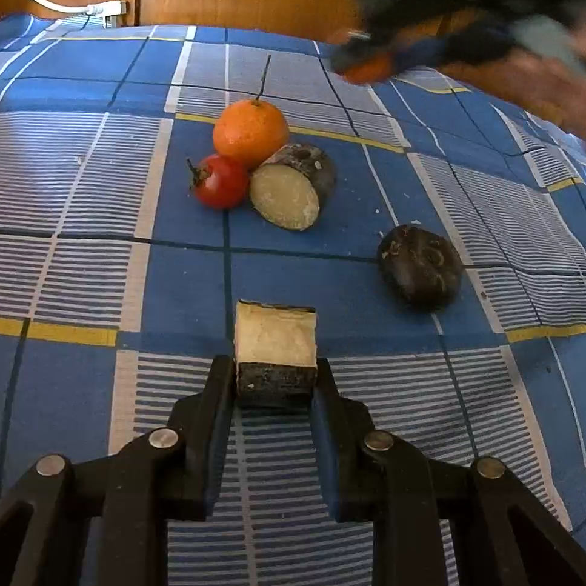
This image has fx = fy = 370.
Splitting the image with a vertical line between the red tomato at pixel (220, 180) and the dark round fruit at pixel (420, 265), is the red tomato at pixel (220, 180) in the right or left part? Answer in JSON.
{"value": "left"}
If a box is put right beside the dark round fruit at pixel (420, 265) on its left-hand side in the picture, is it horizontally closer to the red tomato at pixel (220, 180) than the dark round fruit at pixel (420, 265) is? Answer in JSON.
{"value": "yes"}
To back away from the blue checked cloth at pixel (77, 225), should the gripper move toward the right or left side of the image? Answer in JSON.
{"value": "right"}
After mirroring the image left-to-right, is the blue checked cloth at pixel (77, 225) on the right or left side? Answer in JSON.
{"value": "right"}
